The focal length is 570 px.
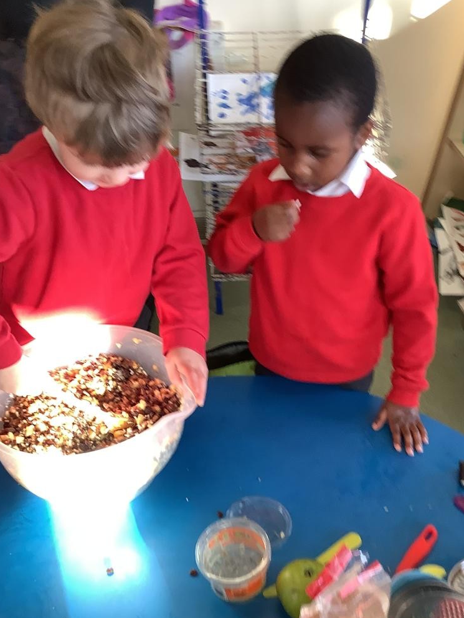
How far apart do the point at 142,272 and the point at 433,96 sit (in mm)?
1960

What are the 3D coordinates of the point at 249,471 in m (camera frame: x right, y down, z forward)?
(0.03, 0.24, 0.84)

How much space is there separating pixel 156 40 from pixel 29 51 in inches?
6.4

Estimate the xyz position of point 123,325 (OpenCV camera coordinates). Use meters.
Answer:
(-0.20, 0.03, 1.04)

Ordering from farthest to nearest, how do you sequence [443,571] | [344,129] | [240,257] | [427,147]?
[427,147] → [240,257] → [344,129] → [443,571]

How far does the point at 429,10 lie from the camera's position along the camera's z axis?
2251mm

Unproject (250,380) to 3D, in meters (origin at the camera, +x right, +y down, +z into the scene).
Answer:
(0.03, 0.13, 1.00)

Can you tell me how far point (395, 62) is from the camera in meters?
2.36

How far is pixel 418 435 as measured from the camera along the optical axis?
874mm

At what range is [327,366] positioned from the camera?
1.11 m

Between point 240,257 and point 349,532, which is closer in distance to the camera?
point 349,532

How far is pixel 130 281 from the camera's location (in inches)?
40.2

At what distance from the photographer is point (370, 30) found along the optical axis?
226 cm

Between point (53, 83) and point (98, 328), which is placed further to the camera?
point (98, 328)

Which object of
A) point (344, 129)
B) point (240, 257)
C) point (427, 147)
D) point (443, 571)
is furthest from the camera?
point (427, 147)

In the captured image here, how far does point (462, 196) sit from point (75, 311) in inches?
87.5

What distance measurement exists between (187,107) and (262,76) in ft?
1.58

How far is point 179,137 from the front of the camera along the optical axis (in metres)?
2.20

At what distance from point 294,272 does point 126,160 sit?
1.29ft

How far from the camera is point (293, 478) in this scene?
831 millimetres

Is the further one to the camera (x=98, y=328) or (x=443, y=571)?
(x=98, y=328)

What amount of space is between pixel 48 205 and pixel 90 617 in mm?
568

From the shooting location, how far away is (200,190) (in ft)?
8.48
